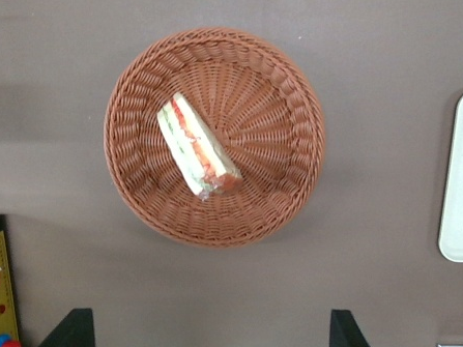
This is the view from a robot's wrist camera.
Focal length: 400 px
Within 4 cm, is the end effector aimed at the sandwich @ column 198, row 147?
No
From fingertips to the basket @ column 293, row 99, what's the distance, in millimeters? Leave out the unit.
420
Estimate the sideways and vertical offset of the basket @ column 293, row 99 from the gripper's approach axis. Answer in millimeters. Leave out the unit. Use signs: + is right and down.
[79, -104]
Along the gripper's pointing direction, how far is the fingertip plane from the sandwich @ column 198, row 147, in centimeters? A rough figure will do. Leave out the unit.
34
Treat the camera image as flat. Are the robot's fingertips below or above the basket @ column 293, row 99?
Below
